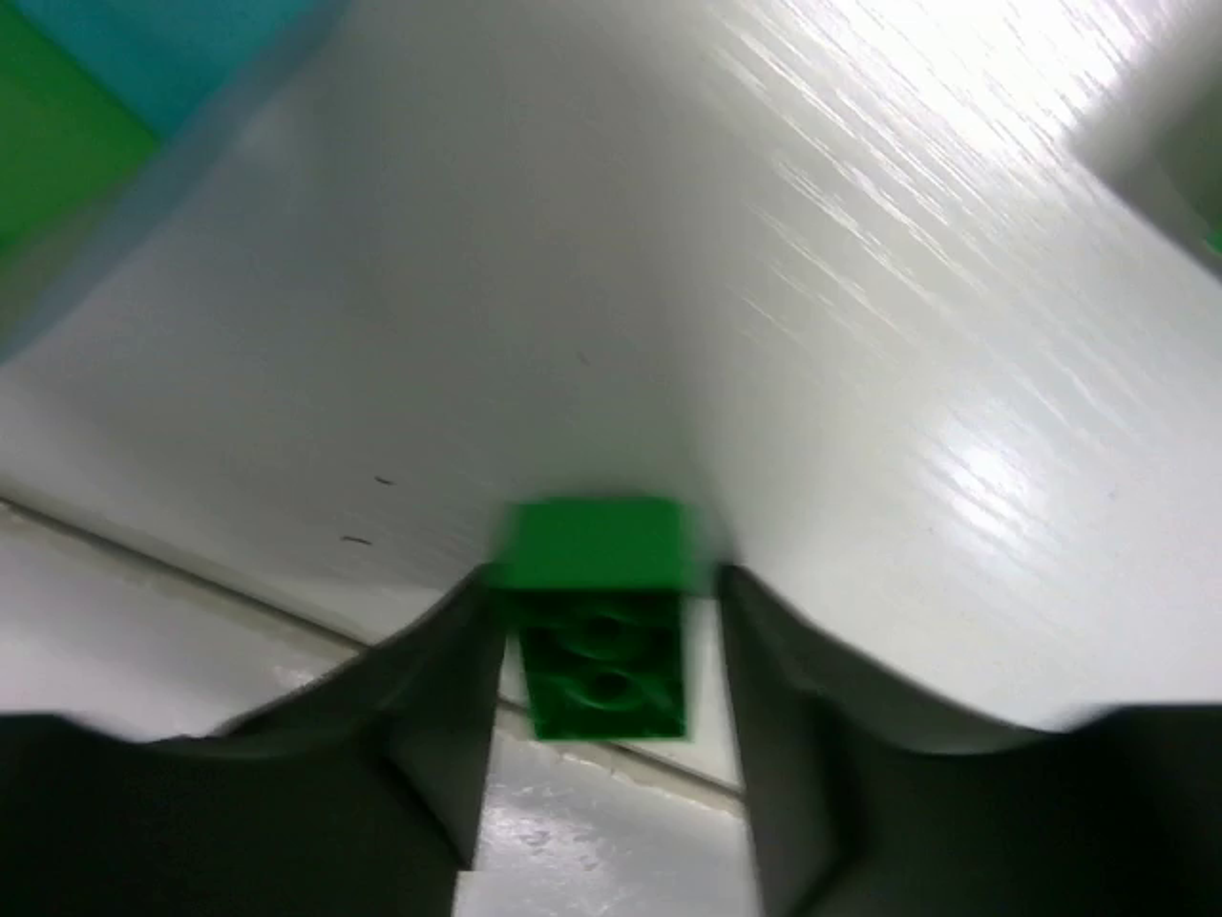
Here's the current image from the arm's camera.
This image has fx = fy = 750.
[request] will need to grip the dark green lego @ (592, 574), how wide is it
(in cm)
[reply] I'd say 2.9 cm.
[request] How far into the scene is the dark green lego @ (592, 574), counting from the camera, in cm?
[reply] 12.3 cm or so.
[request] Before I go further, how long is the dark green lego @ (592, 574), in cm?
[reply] close to 4.6 cm
